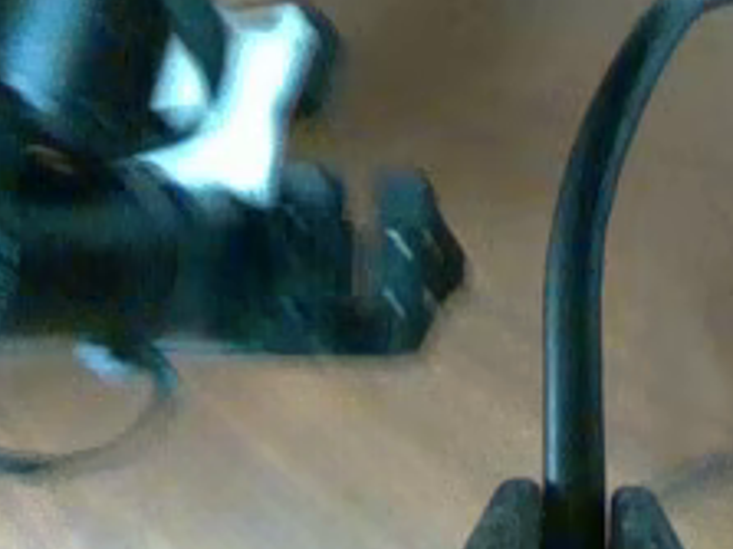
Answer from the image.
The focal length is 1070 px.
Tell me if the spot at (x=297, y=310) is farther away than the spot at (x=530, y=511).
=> Yes.
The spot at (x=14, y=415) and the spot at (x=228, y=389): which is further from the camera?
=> spot at (x=14, y=415)
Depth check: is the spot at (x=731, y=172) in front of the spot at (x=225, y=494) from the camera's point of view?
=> Yes.
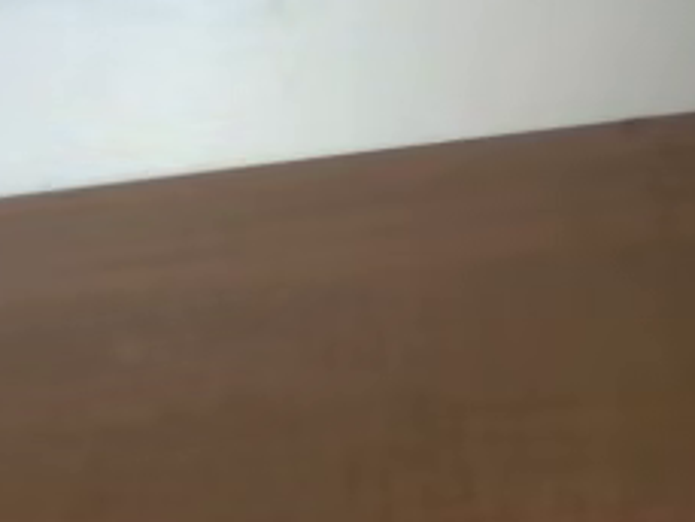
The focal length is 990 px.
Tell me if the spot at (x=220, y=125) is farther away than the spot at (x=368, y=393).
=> Yes.
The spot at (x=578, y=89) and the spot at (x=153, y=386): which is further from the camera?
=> spot at (x=578, y=89)
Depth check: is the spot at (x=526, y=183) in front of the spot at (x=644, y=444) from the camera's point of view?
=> No.
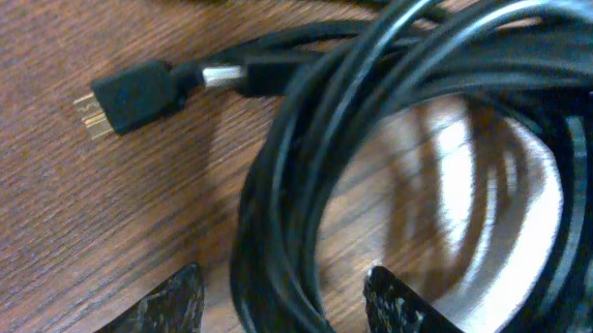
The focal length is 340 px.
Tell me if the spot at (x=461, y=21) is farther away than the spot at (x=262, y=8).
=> No.
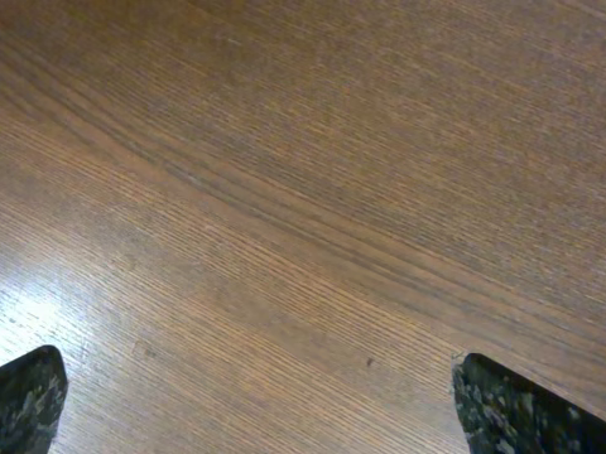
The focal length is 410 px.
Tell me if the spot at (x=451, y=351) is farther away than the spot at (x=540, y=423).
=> Yes.
